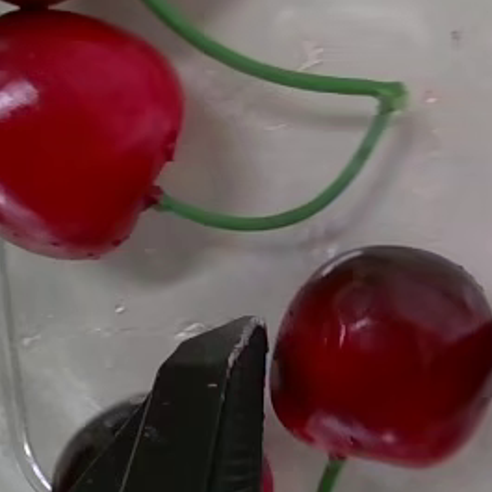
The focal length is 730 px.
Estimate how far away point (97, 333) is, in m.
0.12
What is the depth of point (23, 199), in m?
0.09
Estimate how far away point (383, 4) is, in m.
0.11
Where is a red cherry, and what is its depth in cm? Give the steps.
Position in the image: (52, 119)
Edge pixels: (5, 236), (92, 19)
Apparent size = sqrt((92 - 5)^2 + (236 - 19)^2) = 234 px
Real size: about 3.1 cm
Distance = focal length * real size / apparent size = 730 * 3.1 / 234 = 9.7 cm
